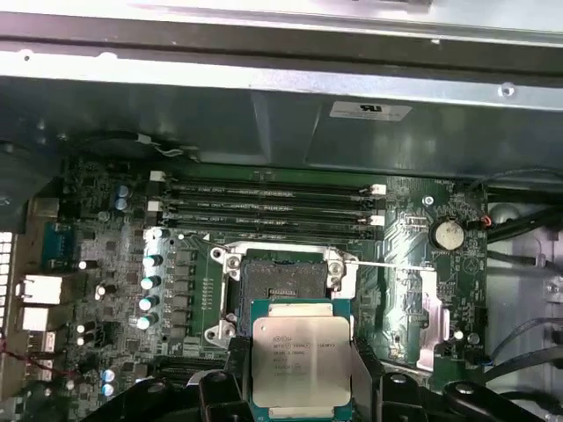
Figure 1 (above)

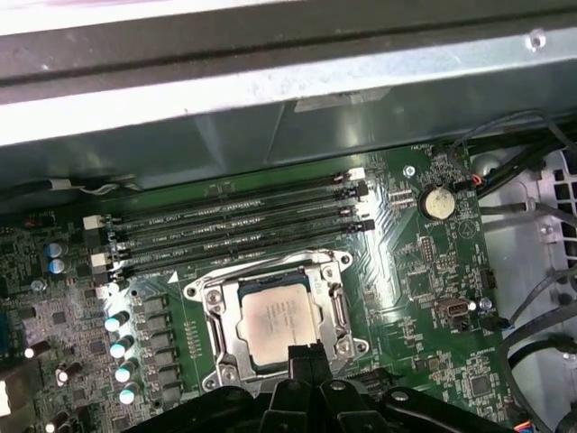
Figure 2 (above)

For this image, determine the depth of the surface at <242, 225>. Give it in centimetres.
21.3cm

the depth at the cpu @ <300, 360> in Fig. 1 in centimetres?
15.0cm

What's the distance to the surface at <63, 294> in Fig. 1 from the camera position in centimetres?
23.5cm

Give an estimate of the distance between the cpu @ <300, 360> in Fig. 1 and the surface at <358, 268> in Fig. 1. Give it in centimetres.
12.2cm

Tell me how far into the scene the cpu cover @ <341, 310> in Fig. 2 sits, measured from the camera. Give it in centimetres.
21.5cm

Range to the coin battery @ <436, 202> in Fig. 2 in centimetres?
22.4cm

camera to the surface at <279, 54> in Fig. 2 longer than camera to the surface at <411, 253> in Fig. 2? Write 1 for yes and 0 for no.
0

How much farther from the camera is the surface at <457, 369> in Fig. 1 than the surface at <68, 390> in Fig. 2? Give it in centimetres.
5.2cm

